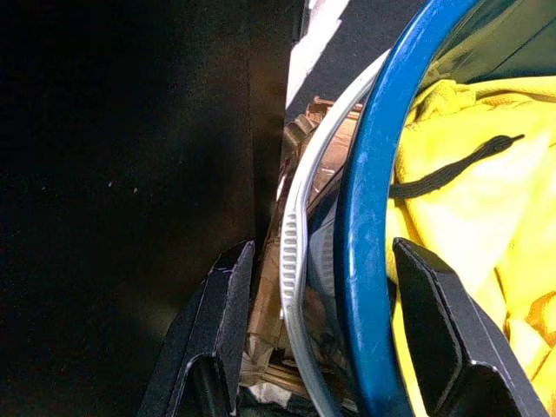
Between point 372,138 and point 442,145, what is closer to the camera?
point 372,138

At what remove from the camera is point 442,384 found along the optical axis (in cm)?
7.5

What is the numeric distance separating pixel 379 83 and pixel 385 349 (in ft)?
0.289

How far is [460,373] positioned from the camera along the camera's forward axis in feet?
0.229

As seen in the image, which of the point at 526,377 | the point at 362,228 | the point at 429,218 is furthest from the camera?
the point at 429,218

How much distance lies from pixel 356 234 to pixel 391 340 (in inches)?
1.21

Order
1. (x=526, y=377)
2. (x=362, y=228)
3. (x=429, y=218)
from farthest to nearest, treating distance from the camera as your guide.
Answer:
(x=429, y=218) > (x=362, y=228) > (x=526, y=377)

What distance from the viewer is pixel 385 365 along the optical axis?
0.092 meters

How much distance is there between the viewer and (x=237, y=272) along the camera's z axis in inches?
3.83

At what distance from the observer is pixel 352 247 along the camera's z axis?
103 millimetres

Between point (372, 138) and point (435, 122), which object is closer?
point (372, 138)

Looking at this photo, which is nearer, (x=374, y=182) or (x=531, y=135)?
(x=374, y=182)

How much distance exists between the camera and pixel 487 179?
0.168 meters

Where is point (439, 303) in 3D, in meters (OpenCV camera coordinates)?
(0.037, 0.022, 0.082)

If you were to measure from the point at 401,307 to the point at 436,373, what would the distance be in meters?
0.030

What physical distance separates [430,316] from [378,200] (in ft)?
0.123

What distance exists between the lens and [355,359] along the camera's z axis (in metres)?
0.093

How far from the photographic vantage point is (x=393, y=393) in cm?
9.0

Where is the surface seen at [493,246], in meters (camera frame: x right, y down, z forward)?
(0.103, 0.018, 0.168)

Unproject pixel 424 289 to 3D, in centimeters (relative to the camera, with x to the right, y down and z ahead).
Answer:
(3.7, 2.1, 9.0)

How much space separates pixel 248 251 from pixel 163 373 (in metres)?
0.057

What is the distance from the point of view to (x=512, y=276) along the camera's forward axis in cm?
17.2
